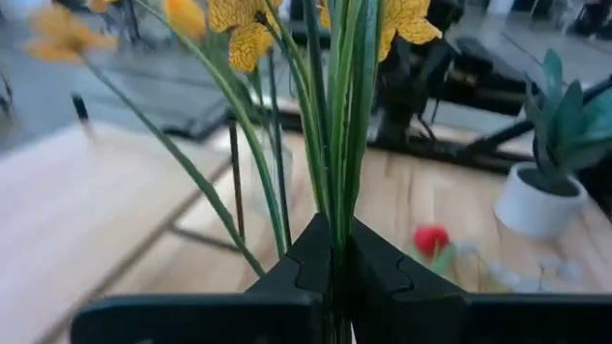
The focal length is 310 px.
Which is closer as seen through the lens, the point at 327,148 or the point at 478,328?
the point at 478,328

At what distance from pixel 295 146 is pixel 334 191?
0.589 meters

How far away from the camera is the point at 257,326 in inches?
1.38

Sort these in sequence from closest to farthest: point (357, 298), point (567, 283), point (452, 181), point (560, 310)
point (560, 310)
point (357, 298)
point (567, 283)
point (452, 181)

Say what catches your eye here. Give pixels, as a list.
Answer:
- blossoms [237, 20]

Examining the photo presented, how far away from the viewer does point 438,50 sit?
0.438 metres

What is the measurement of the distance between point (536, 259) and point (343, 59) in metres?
0.478

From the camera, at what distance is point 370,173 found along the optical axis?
0.575 m

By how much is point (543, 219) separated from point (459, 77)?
0.756 feet

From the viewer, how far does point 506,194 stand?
1.573 feet

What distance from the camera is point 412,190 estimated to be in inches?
21.43

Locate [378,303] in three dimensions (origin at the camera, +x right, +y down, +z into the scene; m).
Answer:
(0.015, 0.027, 0.063)

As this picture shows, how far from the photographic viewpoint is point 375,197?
1.709ft

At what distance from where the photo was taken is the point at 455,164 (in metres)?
0.624

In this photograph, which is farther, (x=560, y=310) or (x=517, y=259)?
(x=517, y=259)

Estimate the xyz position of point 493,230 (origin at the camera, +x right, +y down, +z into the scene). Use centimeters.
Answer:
(28.4, 8.9, 47.0)

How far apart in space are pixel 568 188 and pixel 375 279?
512 mm

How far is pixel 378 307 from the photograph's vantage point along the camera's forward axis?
0.063 meters
